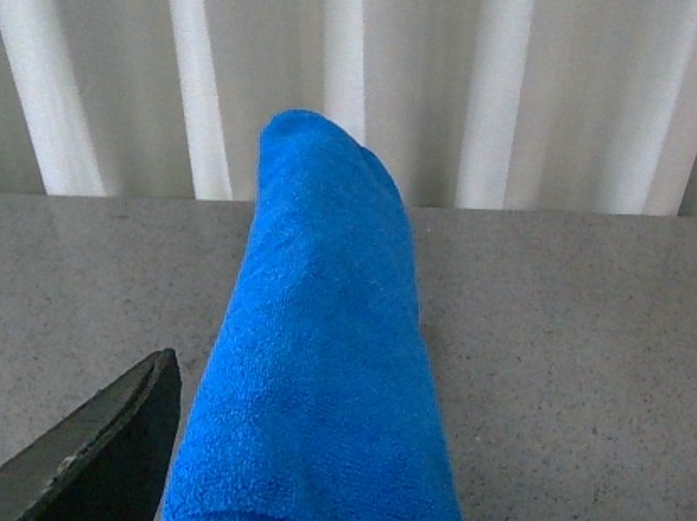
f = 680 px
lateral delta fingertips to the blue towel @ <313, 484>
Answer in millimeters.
34 millimeters left

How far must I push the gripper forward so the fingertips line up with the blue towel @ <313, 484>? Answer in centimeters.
8.3 centimeters

